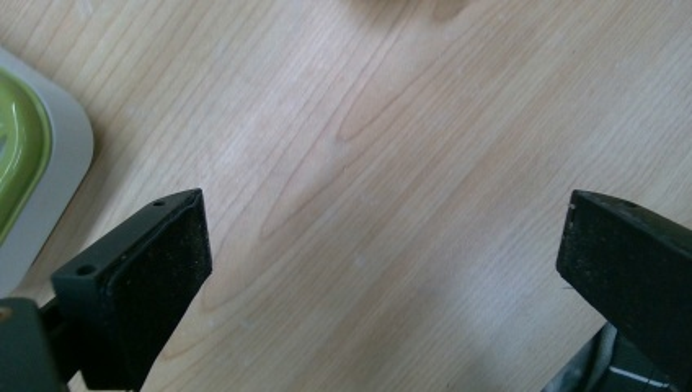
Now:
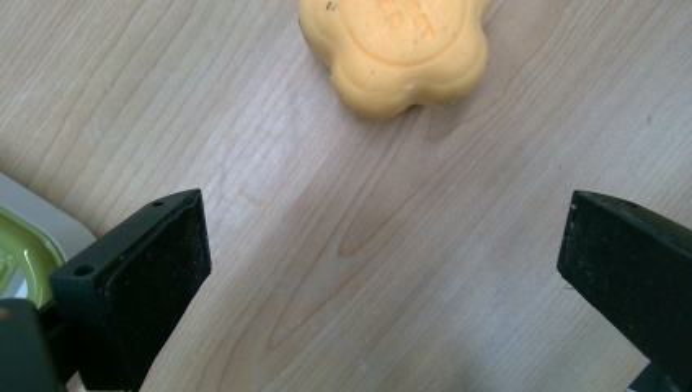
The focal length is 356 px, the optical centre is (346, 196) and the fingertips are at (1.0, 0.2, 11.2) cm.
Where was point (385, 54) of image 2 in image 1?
out of view
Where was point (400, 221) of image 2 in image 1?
[403, 105]
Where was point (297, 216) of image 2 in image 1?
[296, 98]
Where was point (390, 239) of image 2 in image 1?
[392, 124]
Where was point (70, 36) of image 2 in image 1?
out of view
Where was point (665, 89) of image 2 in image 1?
out of view
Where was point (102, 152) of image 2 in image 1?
[92, 29]
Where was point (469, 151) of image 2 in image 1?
[477, 32]
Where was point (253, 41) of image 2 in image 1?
out of view
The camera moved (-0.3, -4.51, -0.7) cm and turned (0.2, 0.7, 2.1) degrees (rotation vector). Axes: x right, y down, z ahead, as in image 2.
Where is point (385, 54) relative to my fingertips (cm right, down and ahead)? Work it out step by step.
Same point in image 1: out of view, so can't triangulate
Estimated depth: about 10.7 cm
Right of the camera = (x - centre x) * depth / focal length = (385 - 346) * 10.7 / 356 = 1.2 cm
Down from the camera = (y - centre y) * depth / focal length = (54 - 196) * 10.7 / 356 = -4.3 cm
Offset = (right, down, depth) - fingertips = (1.2, -4.3, 10.7) - (1.0, 0.2, 11.2) = (0.2, -4.5, -0.5) cm
Would closing now pinch that exact spot? no
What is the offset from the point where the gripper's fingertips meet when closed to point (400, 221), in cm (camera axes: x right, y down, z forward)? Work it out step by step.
Same point in image 1: (403, 105)
Lens distortion: small
With the camera's turn undone = (403, 105) rotated by (-0.2, -0.7, -2.1) degrees = (395, 105)
Parallax in y = 105 - 221 = -116 px
Pixels from centre = 105 - 196 = -91 px
Depth = (focal length * move down - pixels from centre * move ahead) / parallax = (356 * (-4.51) - (-91) * (-0.7)) / (-116) = (-1605.56 - 63.7) / (-116) = -1669.26 / (-116) = 14.4 cm
Right of the camera = (x - centre x) * depth / focal length = (400 - 346) * 14.4 / 356 = 2.2 cm
Down from the camera = (y - centre y) * depth / focal length = (221 - 196) * 14.4 / 356 = 1.0 cm
Offset = (right, down, depth) - fingertips = (2.2, 1.0, 14.4) - (1.0, 0.2, 11.2) = (1.2, 0.8, 3.2) cm
Would closing now pinch that exact spot? no
